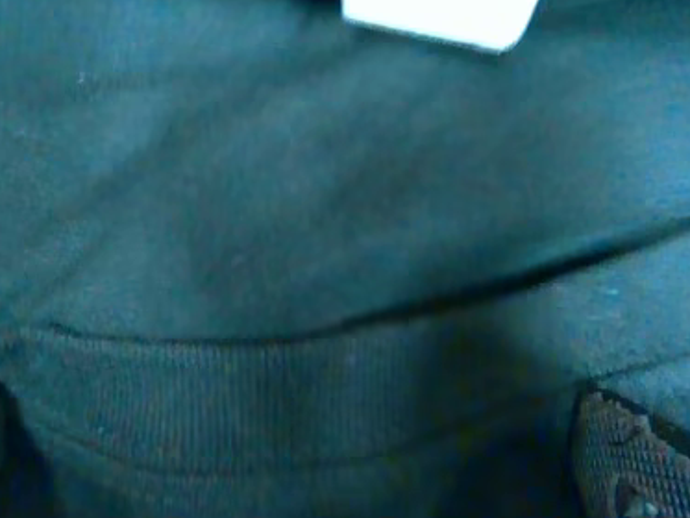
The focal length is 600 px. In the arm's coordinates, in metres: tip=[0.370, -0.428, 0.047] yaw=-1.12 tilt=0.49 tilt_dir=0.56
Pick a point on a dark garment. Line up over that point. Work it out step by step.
Dark garment: pixel (287, 235)
Going straight down, the gripper lands at: (291, 388)
Gap right in the image ≈ -0.002 m
Gap up in the image ≈ 0.028 m
Image right, in the arm's axes = (cos(yaw), sin(yaw)) = (cos(-1.12), sin(-1.12)) = (0.436, -0.900)
Image up, in the arm's axes = (-sin(yaw), cos(yaw)) = (0.900, 0.436)
Move = gap right · image right + gap up · image up = -0.002 · (0.436, -0.900) + 0.028 · (0.900, 0.436) = (0.024, 0.014) m
New position = tip + move = (0.370, -0.428) + (0.024, 0.014) = (0.394, -0.414) m
Length of the move = √(0.024² + 0.014²) = 0.028 m
Already lined up (within 0.02 m)? 0.028 ≥ 0.02, so no
